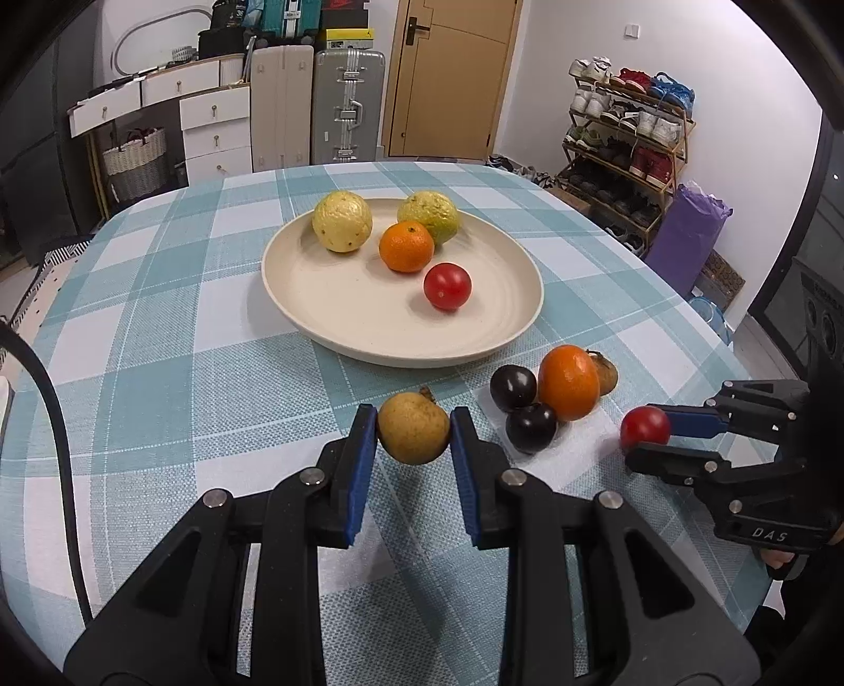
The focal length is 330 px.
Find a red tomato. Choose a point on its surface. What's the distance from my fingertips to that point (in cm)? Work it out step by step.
Where the fingertips would meet: pixel (412, 415), depth ≈ 13.1 cm
Red tomato: pixel (447, 282), depth ≈ 23.8 cm
Forward = object depth - fingertip depth = 23.8 - 13.1 = 10.7 cm
Right of the fingertips ≈ 2.5 cm
Down from the fingertips ≈ -7.1 cm
Total distance = sqrt(forward^2 + right^2 + down^2) = sqrt(10.7^2 + 2.5^2 + (-7.1)^2) = 13.1 cm
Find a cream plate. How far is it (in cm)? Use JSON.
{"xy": [370, 313], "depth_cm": 24.2}
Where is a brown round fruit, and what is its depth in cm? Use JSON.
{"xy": [607, 374], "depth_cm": 20.0}
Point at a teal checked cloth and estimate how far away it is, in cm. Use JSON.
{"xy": [189, 387], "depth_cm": 17.3}
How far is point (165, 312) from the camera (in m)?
0.211
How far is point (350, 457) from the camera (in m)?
0.086
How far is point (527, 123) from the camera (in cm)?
217.5
